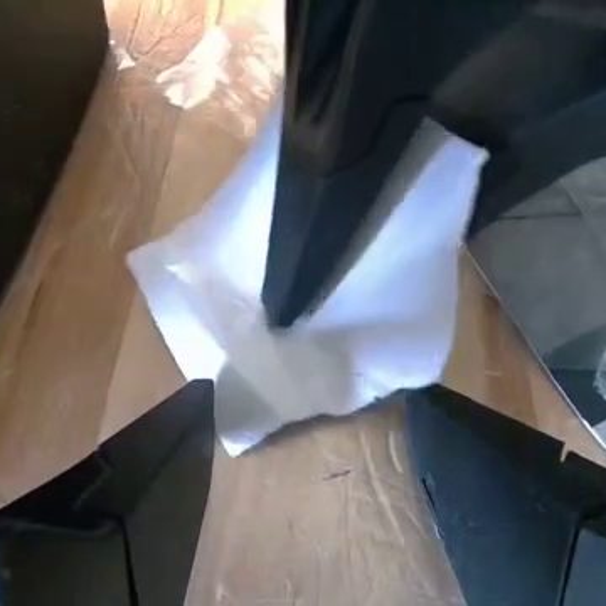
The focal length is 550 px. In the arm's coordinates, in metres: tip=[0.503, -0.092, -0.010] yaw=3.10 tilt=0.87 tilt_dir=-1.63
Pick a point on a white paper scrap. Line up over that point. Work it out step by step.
White paper scrap: at (399, 303)
Going straight down, the gripper lands at: (310, 402)
Offset right in the picture ≈ 0.018 m
Offset up in the picture ≈ 0.019 m
Picture right, in the arm's axes = (cos(yaw), sin(yaw)) = (cos(3.10), sin(3.10)) = (-0.999, 0.042)
Picture up, in the arm's axes = (-sin(yaw), cos(yaw)) = (-0.042, -0.999)
Move = offset right * picture right + offset up * picture up = 0.018 * (-0.999, 0.042) + 0.019 * (-0.042, -0.999) = (-0.019, -0.018) m
Goal = tip + move = (0.503, -0.092) + (-0.019, -0.018) = (0.484, -0.110) m
Length of the move = sqrt((-0.019)^2 + (-0.018)^2) = 0.026 m
Lined up already (within 0.02 m)? 0.026 >= 0.02, so no
